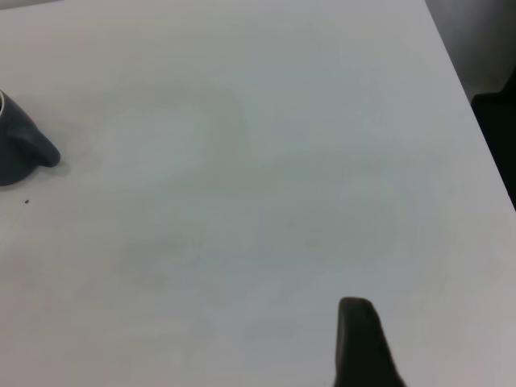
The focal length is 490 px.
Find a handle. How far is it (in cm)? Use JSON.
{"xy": [47, 155], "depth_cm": 54.4}
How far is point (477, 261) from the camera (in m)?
0.491
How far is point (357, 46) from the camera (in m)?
0.644
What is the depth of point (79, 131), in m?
0.597
